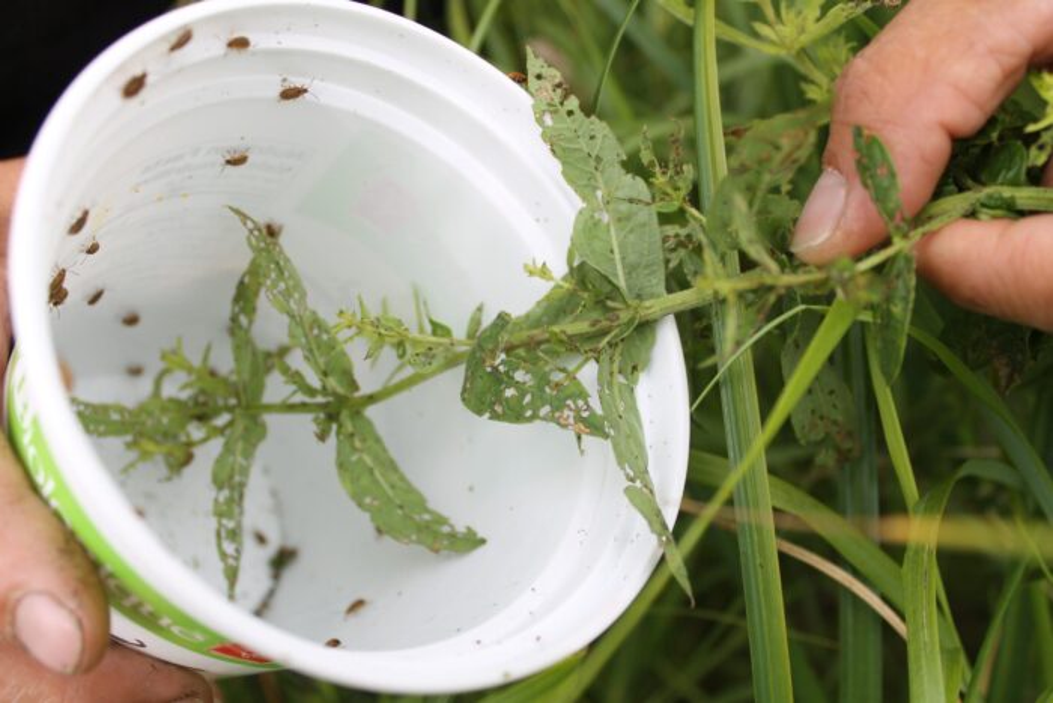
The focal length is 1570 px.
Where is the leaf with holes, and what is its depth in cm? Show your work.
Position in the image: (233, 489)
Endpoints: (227, 593), (242, 413)
Size in the image = sqrt((242 - 227)^2 + (593 - 413)^2) = 181 px
True size ≈ 3.2 cm
Distance from the camera = focal length * true size / size in the image = 1570 * 3.2 / 181 = 27.8 cm
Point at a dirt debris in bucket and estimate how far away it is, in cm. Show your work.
Position in the image: (276, 575)
Endpoints: (259, 616), (288, 545)
Size in the image = sqrt((288 - 259)^2 + (616 - 545)^2) = 77 px
True size ≈ 1.6 cm
Distance from the camera = focal length * true size / size in the image = 1570 * 1.6 / 77 = 32.6 cm
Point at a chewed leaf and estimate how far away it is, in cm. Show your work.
Position in the image: (635, 446)
Endpoints: (608, 349), (692, 599)
Size in the image = sqrt((692 - 608)^2 + (599 - 349)^2) = 264 px
True size ≈ 4.2 cm
Distance from the camera = focal length * true size / size in the image = 1570 * 4.2 / 264 = 25.0 cm
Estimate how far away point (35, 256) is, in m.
0.221
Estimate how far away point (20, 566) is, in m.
0.232
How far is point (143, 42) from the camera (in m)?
0.235
